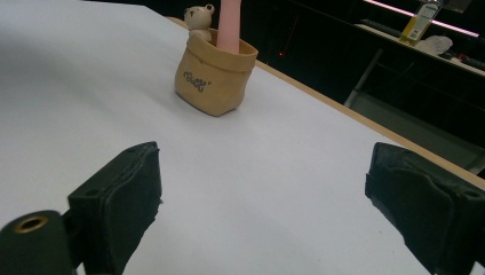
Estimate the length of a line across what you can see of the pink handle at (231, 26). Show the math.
Physical span ≈ 2.1 cm
Endpoints: (219, 25), (239, 27)
Span in the image = √((239 - 219)² + (27 - 25)²) = 20 px
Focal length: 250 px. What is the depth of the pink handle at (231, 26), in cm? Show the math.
Depth = focal length · physical span / span in the image = 250 · 2.1 / 20 = 26.2 cm
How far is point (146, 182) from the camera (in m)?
0.08
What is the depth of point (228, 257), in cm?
15.9
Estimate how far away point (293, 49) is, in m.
1.82
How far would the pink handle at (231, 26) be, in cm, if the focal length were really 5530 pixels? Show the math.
Depth = focal length · physical span / span in the image = 5530 · 2.1 / 20 = 580.6 cm
